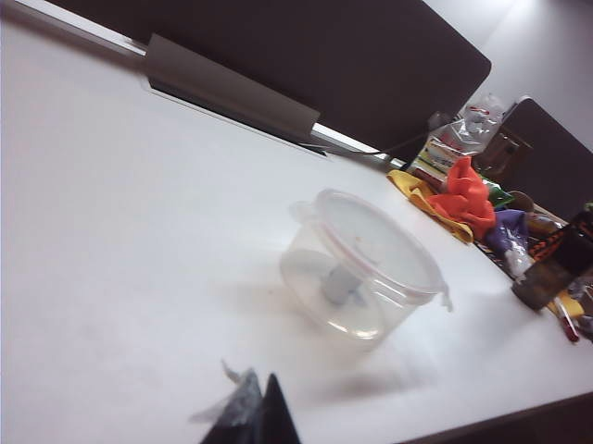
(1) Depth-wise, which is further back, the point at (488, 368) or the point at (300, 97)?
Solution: The point at (300, 97).
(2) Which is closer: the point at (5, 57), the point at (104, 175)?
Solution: The point at (104, 175).
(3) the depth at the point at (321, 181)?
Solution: 0.732 meters.
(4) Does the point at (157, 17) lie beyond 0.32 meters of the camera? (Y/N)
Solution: Y.
